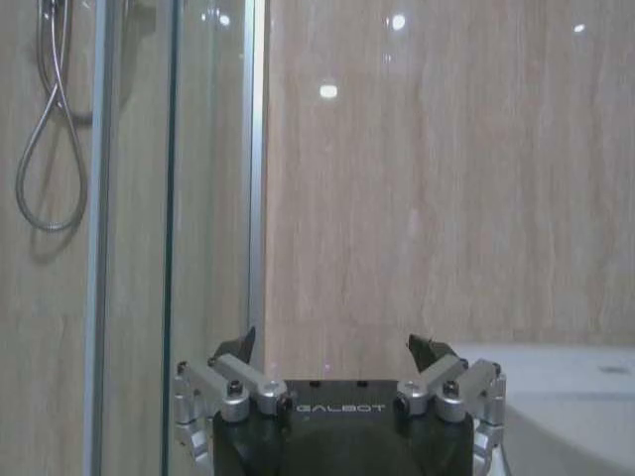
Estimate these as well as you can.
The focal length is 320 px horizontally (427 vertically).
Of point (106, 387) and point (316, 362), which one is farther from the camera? point (316, 362)
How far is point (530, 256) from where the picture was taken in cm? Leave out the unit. 74.9
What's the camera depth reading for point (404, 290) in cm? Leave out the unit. 74.8
